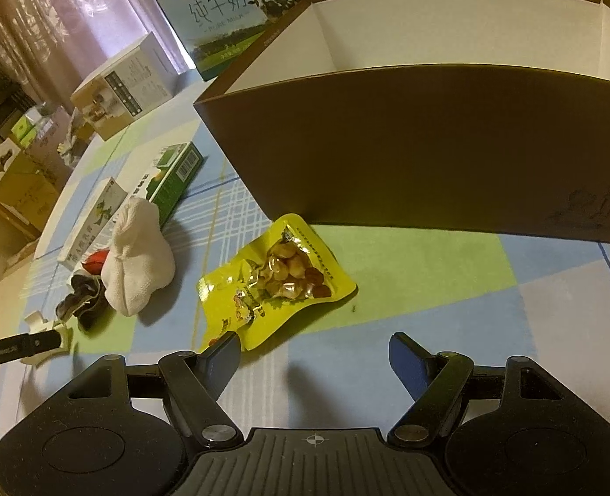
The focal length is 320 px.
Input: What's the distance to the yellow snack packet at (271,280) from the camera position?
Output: Approximately 8.5 in.
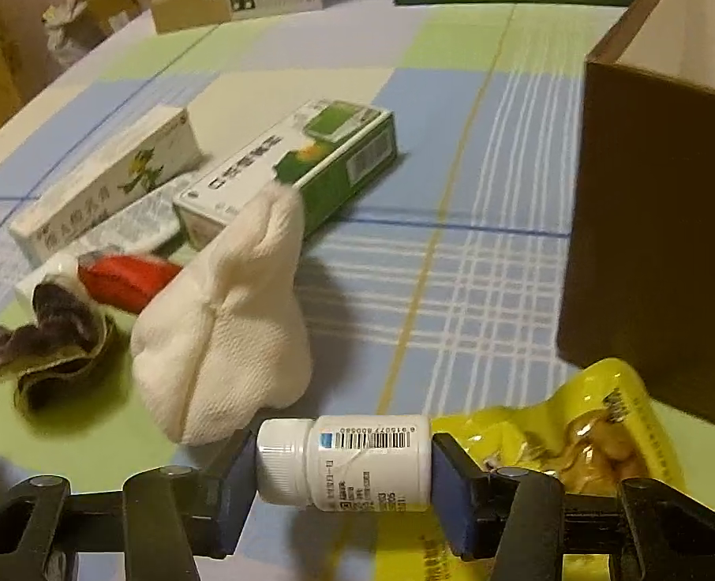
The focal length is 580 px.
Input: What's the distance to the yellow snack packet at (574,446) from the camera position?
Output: Approximately 6.7 in.
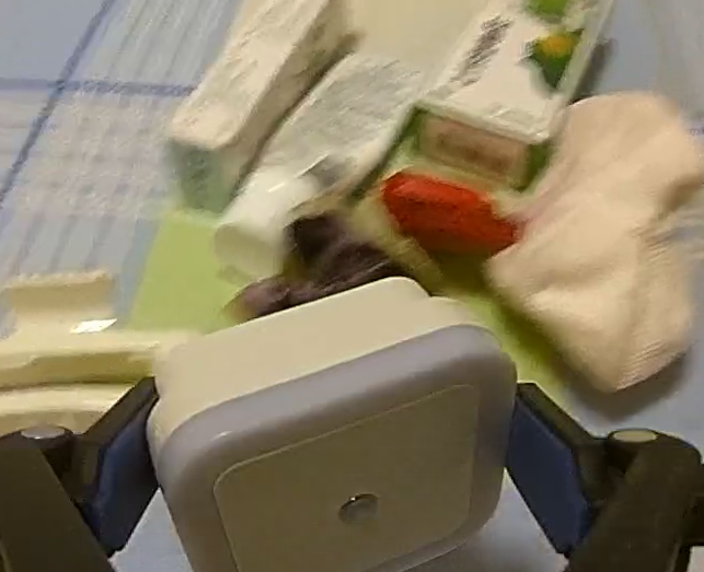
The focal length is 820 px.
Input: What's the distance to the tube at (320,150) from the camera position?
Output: Approximately 12.3 in.
